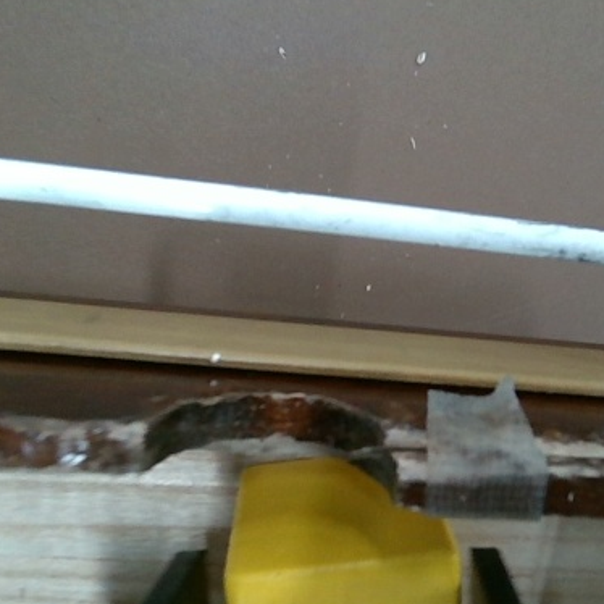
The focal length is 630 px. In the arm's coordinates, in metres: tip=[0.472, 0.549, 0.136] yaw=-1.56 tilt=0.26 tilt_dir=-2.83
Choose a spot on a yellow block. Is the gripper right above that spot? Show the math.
Yellow block: pixel (341, 603)
Going straight down, the gripper lands at: (339, 574)
Gap right in the image ≈ 0.000 m
Gap up in the image ≈ 0.015 m (measured parallel to the ground, though from here the point appears below the landing spot)
Image right, in the arm's axes = (cos(yaw), sin(yaw)) = (cos(-1.56), sin(-1.56)) = (0.011, -1.000)
Image up, in the arm's axes = (-sin(yaw), cos(yaw)) = (1.000, 0.011)
Move = gap right × image right + gap up × image up = 0.000 × (0.011, -1.000) + 0.015 × (1.000, 0.011) = (0.015, 0.000) m
Goal = tip + move = (0.472, 0.549) + (0.015, 0.000) = (0.487, 0.549) m
Length of the move = √(0.015² + 0.000²) = 0.015 m
Lined up (within 0.02 m)? 0.015 < 0.02, so yes
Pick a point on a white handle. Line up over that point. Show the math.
White handle: pixel (262, 215)
Going straight down, the gripper lands at: (339, 574)
Gap right in the image ≈ -0.012 m
Gap up in the image ≈ 0.095 m
Image right, in the arm's axes = (cos(yaw), sin(yaw)) = (cos(-1.56), sin(-1.56)) = (0.011, -1.000)
Image up, in the arm's axes = (-sin(yaw), cos(yaw)) = (1.000, 0.011)
Move = gap right × image right + gap up × image up = -0.012 × (0.011, -1.000) + 0.095 × (1.000, 0.011) = (0.095, 0.013) m
Goal = tip + move = (0.472, 0.549) + (0.095, 0.013) = (0.567, 0.562) m
Length of the move = √(0.095² + 0.013²) = 0.096 m
Already lined up (within 0.02 m)? 0.096 ≥ 0.02, so no
